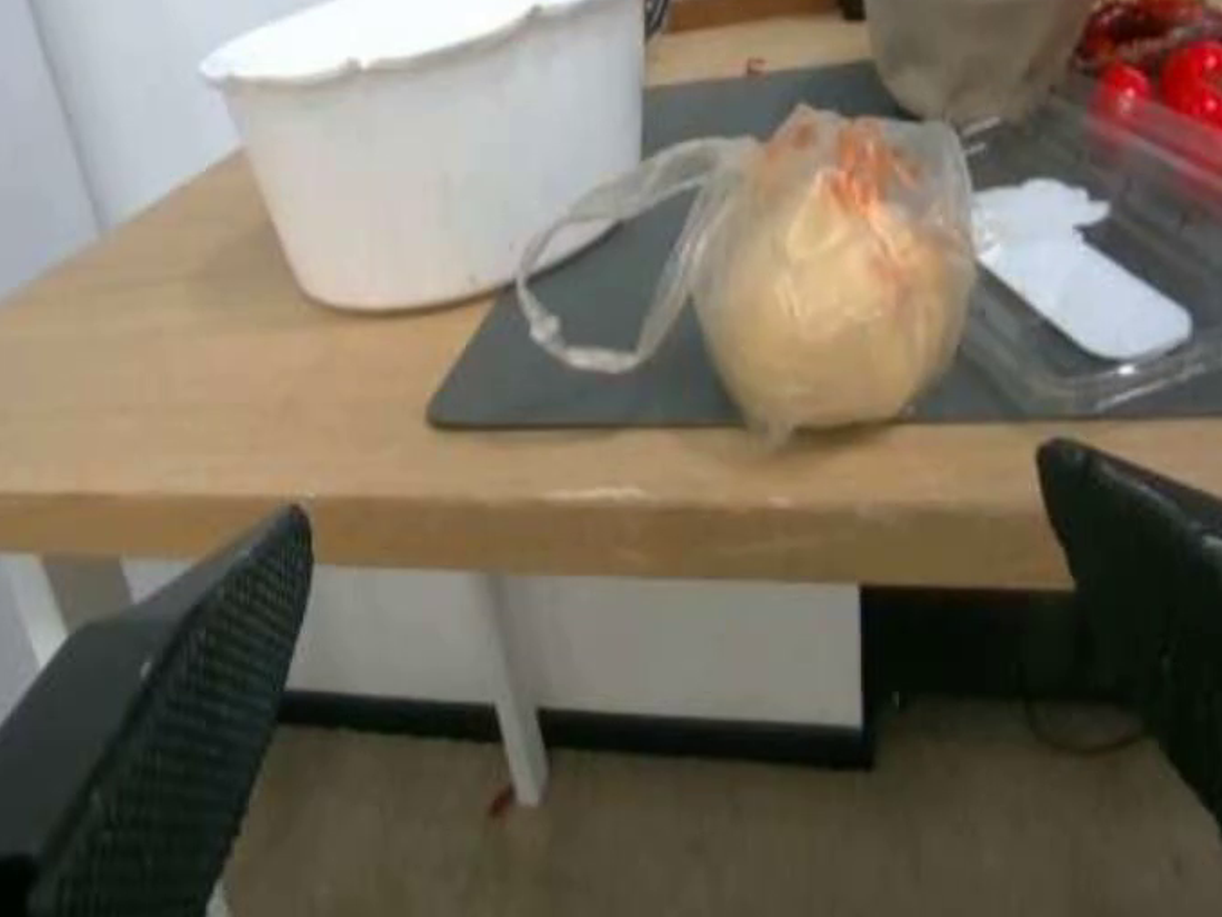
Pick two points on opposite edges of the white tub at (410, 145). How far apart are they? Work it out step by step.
Real span ~ 18.3 cm
Edges: (265, 194), (641, 68)
Span in the image = sqrt((641 - 265)**2 + (194 - 68)**2) = 397 px
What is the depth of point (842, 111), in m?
0.519
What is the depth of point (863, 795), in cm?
104.3
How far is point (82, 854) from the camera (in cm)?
7.0
